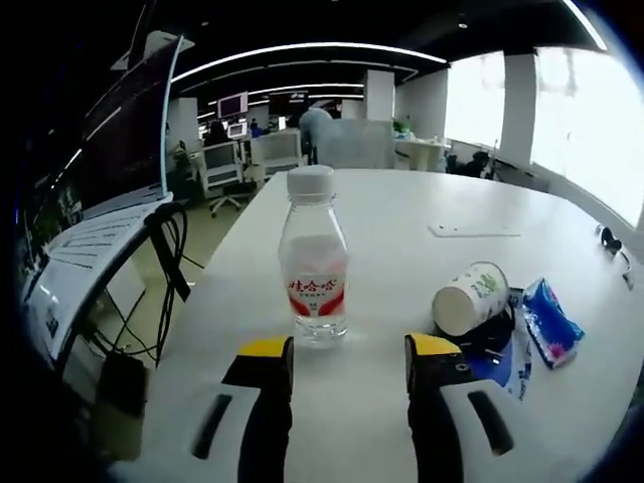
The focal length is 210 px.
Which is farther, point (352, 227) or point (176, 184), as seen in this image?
point (176, 184)

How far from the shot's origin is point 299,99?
8.340 ft

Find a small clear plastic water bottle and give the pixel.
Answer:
(313, 264)

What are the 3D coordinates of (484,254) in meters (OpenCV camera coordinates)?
(0.283, 0.012, 0.359)

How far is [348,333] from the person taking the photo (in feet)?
0.752

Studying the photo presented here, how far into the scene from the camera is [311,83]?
442.3 centimetres

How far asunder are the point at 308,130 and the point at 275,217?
2.102 meters

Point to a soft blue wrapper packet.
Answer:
[549,322]

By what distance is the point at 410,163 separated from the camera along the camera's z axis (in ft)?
13.742

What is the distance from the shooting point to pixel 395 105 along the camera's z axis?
218.07 inches

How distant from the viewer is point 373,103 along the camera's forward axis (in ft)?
14.837

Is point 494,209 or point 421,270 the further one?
point 494,209

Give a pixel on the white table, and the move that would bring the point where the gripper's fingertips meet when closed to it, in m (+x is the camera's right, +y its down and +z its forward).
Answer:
(403,216), offset (0.145, -0.124, 0.364)

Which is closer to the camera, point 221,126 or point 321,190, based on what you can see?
point 321,190

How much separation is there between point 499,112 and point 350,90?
4119mm

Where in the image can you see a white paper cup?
[469, 297]

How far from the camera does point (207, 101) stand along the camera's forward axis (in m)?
3.746

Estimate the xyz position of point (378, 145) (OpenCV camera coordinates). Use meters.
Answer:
(0.203, -0.577, 1.094)

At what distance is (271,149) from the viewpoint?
7.009ft

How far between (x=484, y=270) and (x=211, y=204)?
314.6cm

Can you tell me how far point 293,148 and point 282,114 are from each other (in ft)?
3.528
